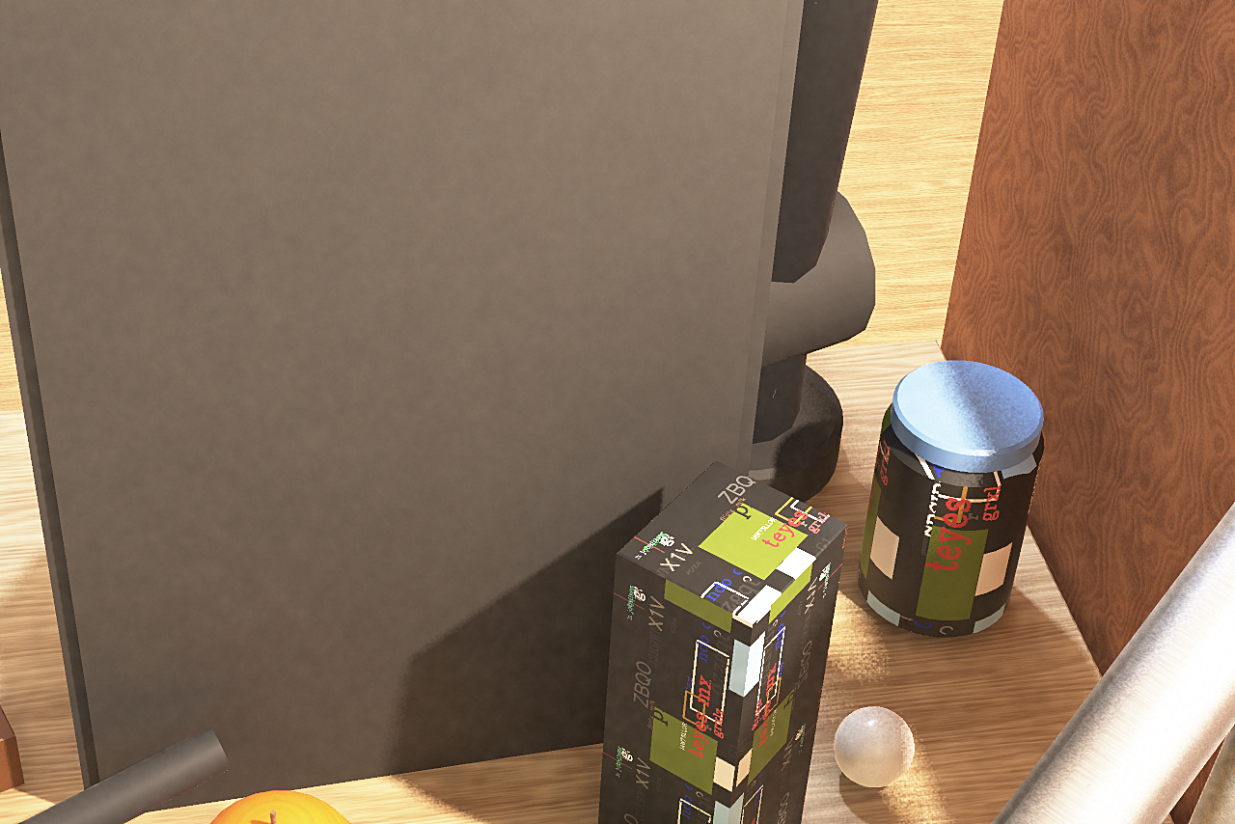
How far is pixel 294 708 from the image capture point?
1020mm

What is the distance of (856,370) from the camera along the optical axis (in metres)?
1.34

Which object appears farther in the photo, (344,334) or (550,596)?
(550,596)

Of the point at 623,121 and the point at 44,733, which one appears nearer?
the point at 623,121

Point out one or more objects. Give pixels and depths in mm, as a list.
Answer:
- jar [950, 498]: 1091 mm

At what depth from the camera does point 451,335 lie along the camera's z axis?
0.90 meters

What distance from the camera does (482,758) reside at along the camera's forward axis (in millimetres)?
1075

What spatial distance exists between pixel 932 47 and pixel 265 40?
8.304ft

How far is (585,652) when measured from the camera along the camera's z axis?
1.04m

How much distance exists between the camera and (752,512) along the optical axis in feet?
3.05

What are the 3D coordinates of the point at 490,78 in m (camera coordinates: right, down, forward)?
(-0.049, -0.128, 0.829)

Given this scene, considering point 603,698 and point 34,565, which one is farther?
point 34,565

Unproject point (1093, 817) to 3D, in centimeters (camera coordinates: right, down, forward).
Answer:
(14.5, 12.3, 65.5)

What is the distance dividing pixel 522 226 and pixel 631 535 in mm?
188

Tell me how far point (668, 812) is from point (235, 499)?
0.794ft

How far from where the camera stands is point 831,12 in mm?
1032

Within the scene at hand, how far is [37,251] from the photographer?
2.718ft

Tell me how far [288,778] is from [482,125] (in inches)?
14.69
